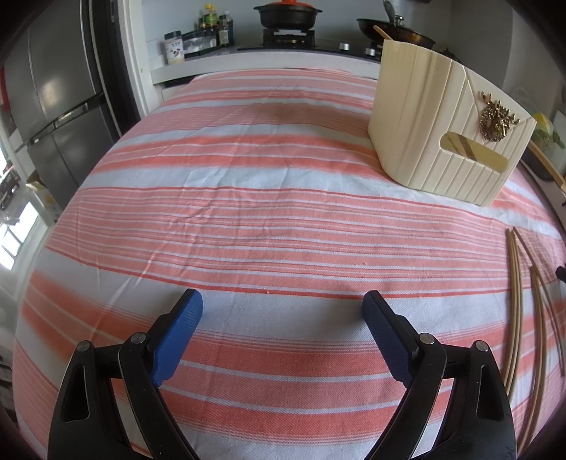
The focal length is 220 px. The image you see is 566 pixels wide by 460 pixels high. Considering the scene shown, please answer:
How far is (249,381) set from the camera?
87mm

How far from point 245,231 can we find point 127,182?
143 mm

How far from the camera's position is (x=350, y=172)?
179mm

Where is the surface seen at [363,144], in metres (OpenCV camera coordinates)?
(0.089, -0.097, 0.211)

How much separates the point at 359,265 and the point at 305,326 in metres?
0.050

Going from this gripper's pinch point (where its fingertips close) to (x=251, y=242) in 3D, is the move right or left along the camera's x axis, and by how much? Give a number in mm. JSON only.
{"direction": "left", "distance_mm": 18}

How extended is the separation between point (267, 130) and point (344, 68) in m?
0.426

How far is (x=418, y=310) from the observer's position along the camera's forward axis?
10.7 cm

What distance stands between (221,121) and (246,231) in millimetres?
179

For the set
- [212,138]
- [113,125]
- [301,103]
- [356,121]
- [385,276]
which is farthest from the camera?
[113,125]

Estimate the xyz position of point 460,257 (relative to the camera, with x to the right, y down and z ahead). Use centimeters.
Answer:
(13.9, 1.8, 12.7)

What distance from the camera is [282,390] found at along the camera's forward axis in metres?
0.085

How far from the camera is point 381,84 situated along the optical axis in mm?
175

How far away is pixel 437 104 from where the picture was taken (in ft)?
0.350

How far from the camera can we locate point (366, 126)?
241 mm

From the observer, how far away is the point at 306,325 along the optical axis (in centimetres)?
10.6

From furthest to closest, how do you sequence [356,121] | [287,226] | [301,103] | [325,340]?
[301,103]
[356,121]
[287,226]
[325,340]

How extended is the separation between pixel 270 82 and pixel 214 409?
0.479 meters

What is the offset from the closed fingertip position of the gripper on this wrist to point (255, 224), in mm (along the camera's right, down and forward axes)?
(-17, -41, 14)

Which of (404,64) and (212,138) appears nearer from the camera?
(404,64)

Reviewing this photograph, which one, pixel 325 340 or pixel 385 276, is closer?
pixel 325 340

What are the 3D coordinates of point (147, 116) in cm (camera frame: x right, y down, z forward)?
(-23.1, -20.3, 28.5)

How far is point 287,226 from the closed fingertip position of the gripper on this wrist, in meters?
0.042

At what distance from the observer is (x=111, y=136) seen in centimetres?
52.5

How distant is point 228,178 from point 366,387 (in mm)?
174

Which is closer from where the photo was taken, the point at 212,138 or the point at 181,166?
the point at 181,166

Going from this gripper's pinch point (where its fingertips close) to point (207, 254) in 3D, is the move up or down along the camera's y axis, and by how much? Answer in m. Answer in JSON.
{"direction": "up", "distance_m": 0.022}
